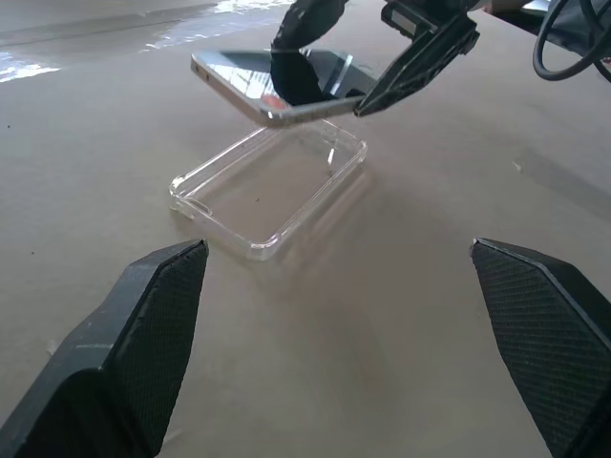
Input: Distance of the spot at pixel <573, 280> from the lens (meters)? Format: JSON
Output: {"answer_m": 0.070}
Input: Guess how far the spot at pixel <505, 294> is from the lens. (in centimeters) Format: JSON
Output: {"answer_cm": 8.5}
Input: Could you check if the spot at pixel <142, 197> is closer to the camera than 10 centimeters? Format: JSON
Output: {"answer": false}
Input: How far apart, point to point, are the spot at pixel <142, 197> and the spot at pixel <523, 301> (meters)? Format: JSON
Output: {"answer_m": 0.165}
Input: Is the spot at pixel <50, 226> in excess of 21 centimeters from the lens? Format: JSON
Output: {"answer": false}
